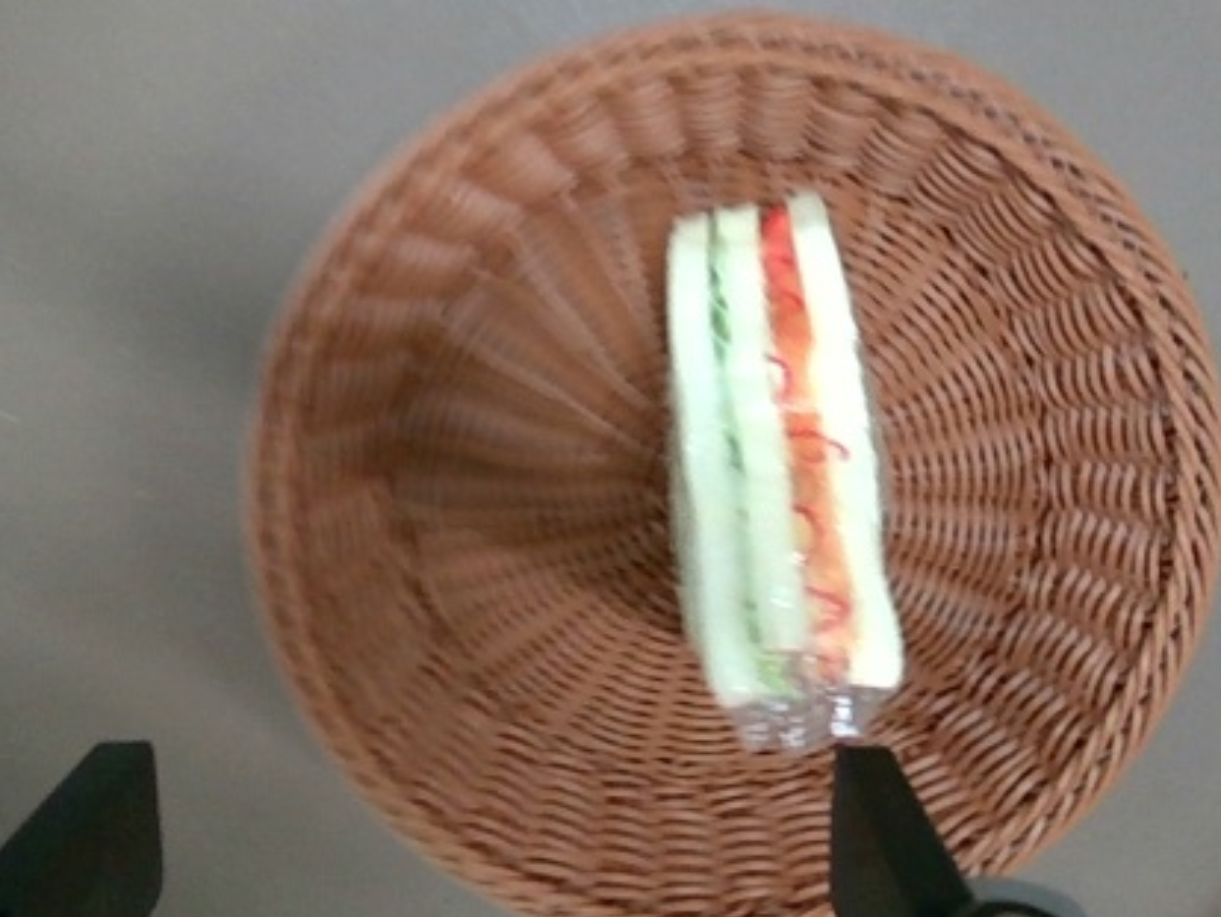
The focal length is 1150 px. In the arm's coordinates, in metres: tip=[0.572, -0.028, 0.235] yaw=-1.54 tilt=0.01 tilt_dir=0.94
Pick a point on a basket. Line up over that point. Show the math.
Basket: at (523, 470)
Spot straight below the gripper: (555, 445)
Error right in the image ≈ -0.010 m
Error up in the image ≈ -0.008 m
Image right, in the arm's axes = (cos(yaw), sin(yaw)) = (cos(-1.54), sin(-1.54)) = (0.031, -1.000)
Image up, in the arm's axes = (-sin(yaw), cos(yaw)) = (1.000, 0.031)
Move = error right × image right + error up × image up = -0.010 × (0.031, -1.000) + (-0.008) × (1.000, 0.031) = (-0.008, 0.010) m
Target = tip + move = (0.572, -0.028) + (-0.008, 0.010) = (0.564, -0.018) m
Length of the move = √((-0.008)² + 0.010²) = 0.013 m
Already lined up (within 0.02 m)? 0.013 < 0.02, so yes
